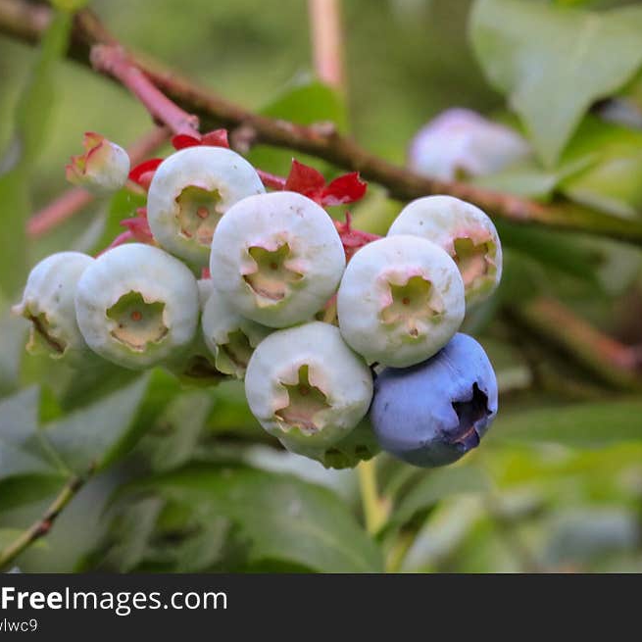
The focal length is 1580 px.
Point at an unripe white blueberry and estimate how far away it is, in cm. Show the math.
Location: (276, 258)
Endpoints: (254, 195), (300, 321)
Apparent span = sqrt((300 - 254)**2 + (321 - 195)**2) = 134 px
True span ~ 1.3 cm
Distance from the camera = focal length * true span / apparent span = 1580 * 1.3 / 134 = 15.3 cm
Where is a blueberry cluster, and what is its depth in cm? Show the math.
Location: (289, 311)
Endpoints: (50, 256), (485, 358)
Apparent span = sqrt((485 - 50)**2 + (358 - 256)**2) = 447 px
True span ~ 4.6 cm
Distance from the camera = focal length * true span / apparent span = 1580 * 4.6 / 447 = 16.3 cm
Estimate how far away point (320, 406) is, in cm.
16.1
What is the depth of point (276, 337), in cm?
16.1
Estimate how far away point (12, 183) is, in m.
0.227
